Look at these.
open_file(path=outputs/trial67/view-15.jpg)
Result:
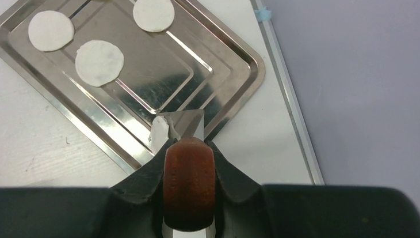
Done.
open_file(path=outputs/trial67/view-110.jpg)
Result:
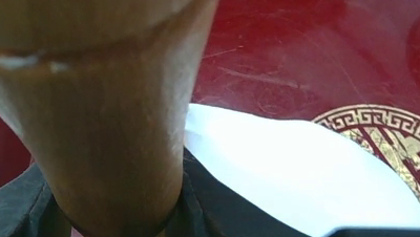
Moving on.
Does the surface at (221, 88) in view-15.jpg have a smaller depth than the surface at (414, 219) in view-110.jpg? No
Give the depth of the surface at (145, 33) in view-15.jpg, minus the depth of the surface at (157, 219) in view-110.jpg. 27.4 cm
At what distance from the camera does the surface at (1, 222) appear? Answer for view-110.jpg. Approx. 7.6 cm
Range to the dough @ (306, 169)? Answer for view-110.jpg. Approx. 18.7 cm
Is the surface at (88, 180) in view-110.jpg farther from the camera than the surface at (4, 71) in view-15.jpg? No
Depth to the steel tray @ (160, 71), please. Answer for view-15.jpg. Approx. 37.2 cm
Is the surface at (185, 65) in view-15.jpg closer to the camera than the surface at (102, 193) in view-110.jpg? No
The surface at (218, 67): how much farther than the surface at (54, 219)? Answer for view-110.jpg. Approx. 10.6 cm
